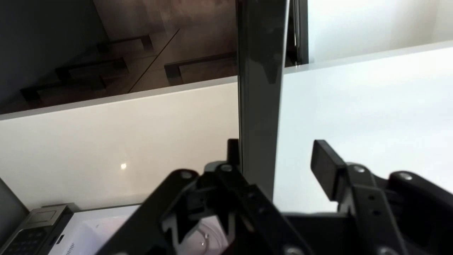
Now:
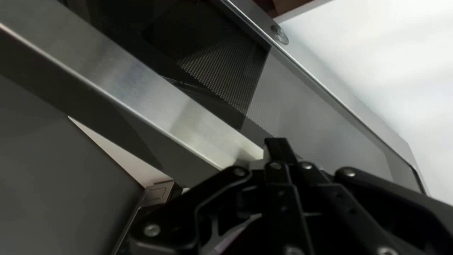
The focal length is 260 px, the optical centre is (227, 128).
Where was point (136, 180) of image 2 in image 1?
[22, 203]
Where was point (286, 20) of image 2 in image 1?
[183, 92]
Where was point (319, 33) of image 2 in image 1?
[203, 105]
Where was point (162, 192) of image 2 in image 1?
[50, 214]
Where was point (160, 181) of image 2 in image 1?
[50, 205]
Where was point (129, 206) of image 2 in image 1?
[8, 229]
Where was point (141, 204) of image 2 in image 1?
[23, 226]
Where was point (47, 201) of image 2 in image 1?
out of view
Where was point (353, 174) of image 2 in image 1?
on the gripper
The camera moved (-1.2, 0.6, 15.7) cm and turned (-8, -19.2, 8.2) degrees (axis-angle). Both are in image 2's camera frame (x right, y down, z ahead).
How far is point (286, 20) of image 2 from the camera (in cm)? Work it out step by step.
In image 1: (183, 92)
Lens distortion: small
Corrected for the turn = (183, 92) rotated by (8, 19.2, -8.2) degrees = (263, 55)
Disparity in y = 55 - 20 = 35 px
Pixels from centre = 55 - 128 = -73 px
Depth = (focal length · move down - pixels from centre · move ahead) / disparity = (260 · 0.6 - (-73) · 15.7) / 35 = (156 - (-1146.1)) / 35 = 1302.1 / 35 = 37.2 cm
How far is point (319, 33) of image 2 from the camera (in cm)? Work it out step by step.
In image 1: (203, 105)
Lens distortion: small
Corrected for the turn = (203, 105) rotated by (8, 19.2, -8.2) degrees = (286, 64)
Disparity in x = 286 - 319 = -33 px
Pixels from centre = 286 - 227 = 59 px
Depth = (focal length · move right - pixels from centre · move ahead) / disparity = (260 · (-1.2) - 59 · 15.7) / (-33) = (-312 - 926.3) / (-33) = -1238.3 / (-33) = 37.5 cm
